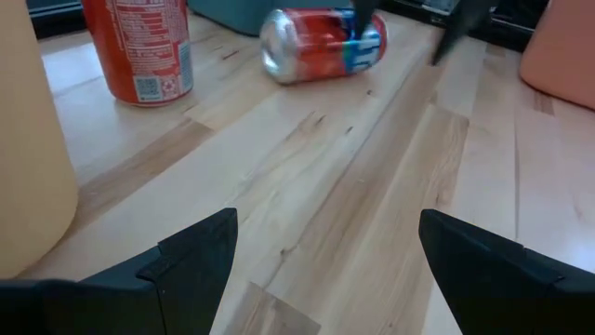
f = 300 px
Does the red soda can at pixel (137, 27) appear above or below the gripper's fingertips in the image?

above

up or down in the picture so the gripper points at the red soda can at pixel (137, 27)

up

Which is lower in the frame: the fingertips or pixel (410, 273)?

pixel (410, 273)

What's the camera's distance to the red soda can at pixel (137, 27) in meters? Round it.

about 0.20 m

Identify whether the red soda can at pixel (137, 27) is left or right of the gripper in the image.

left

